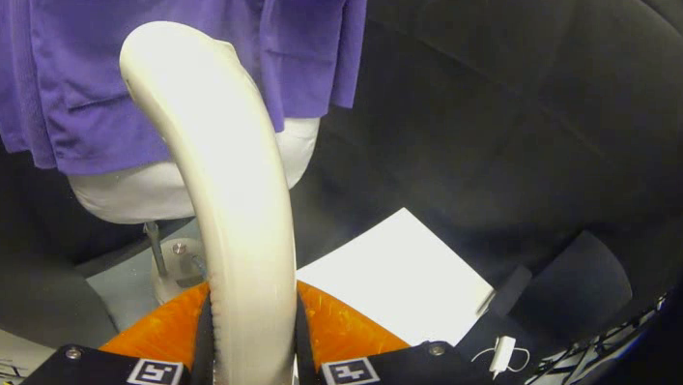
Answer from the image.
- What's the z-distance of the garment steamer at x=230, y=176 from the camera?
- Maybe 10.1 centimetres.
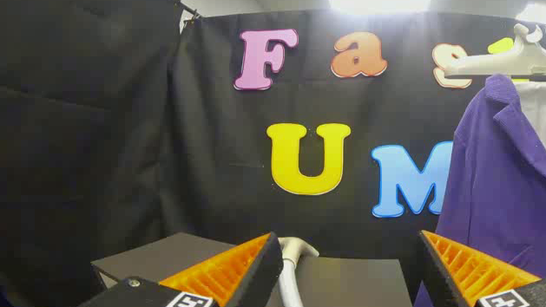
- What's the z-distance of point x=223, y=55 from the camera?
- Maybe 109.8 centimetres.
